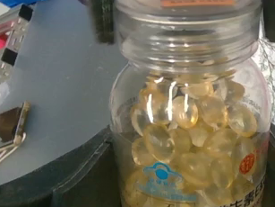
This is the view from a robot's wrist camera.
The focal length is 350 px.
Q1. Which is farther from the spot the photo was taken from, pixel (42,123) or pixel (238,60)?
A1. Pixel (42,123)

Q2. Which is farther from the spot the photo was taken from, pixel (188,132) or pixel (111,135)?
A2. Pixel (111,135)

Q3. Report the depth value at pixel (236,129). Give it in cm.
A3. Around 9.2 centimetres

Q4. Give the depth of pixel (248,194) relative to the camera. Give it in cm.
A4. Around 10.0 centimetres

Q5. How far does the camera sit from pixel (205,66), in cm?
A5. Around 8.4 centimetres

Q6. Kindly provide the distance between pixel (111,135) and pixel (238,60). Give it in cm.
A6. Around 5.3 centimetres

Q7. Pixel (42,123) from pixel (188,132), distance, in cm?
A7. Around 53.1 centimetres

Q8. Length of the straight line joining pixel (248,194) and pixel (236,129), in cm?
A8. Around 2.2 centimetres

